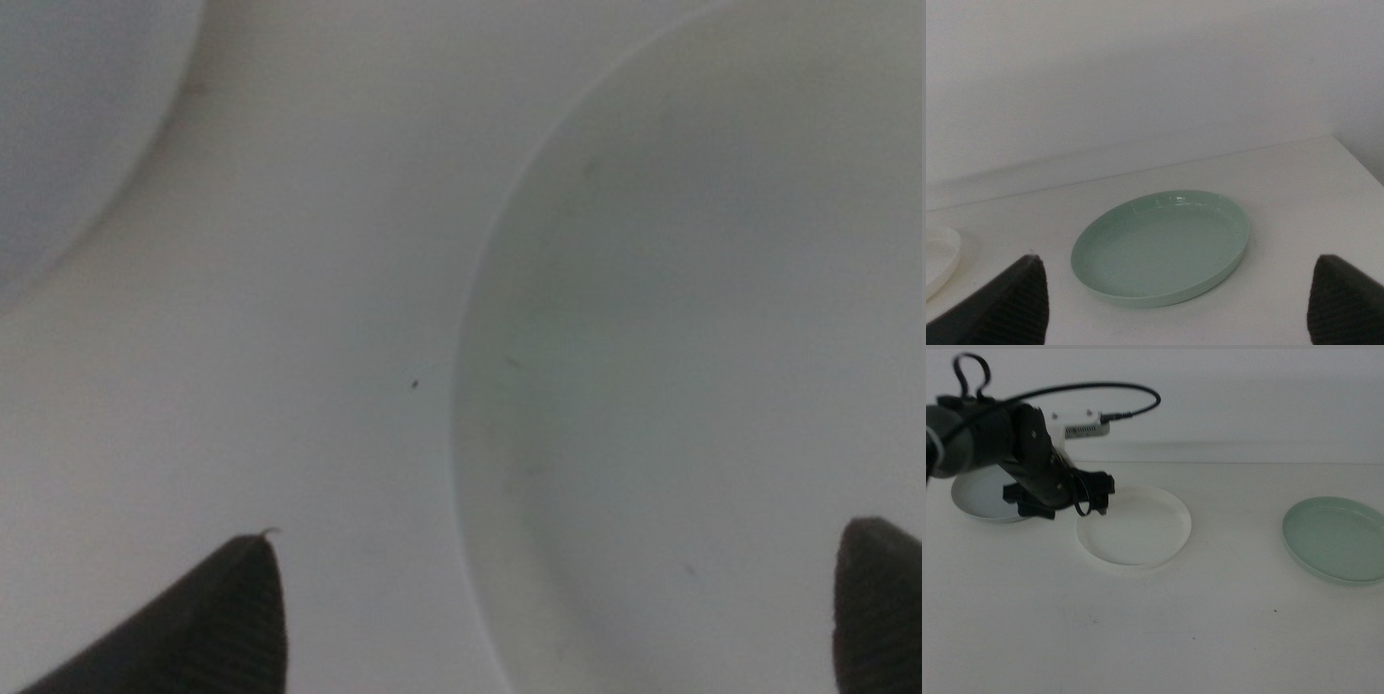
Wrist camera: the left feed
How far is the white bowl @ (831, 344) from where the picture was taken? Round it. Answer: 7in
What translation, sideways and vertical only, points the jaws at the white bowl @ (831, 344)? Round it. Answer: 2in to the right, 0in up
